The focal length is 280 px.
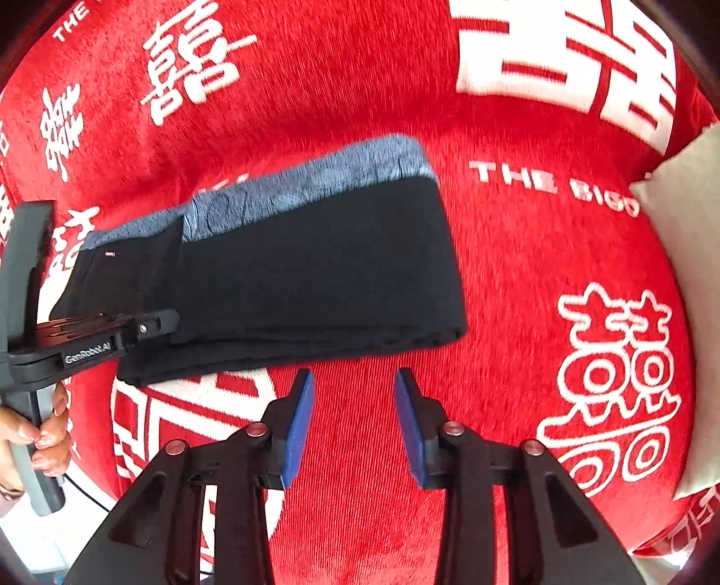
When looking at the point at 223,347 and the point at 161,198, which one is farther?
the point at 161,198

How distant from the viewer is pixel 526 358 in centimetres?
15.7

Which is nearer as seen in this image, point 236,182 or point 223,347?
point 223,347

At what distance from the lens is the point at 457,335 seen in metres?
0.146

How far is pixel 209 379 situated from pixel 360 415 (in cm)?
12.3

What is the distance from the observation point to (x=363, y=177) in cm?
17.4

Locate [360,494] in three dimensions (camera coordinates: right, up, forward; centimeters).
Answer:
(0.4, -11.8, 14.5)

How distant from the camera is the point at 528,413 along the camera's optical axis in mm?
144

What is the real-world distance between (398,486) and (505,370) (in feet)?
0.328

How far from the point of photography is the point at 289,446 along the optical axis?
0.073 metres

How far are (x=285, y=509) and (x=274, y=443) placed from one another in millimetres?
124

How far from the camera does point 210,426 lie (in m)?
0.180

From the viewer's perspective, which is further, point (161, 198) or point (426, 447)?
point (161, 198)

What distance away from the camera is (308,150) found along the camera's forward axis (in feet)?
0.891

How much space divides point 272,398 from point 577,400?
215mm

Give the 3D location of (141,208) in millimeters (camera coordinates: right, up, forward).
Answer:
(-352, 163, 336)

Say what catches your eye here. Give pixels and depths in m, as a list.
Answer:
- red cloth (518, 252): 0.185 m

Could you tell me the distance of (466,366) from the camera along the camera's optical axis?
16.4 cm
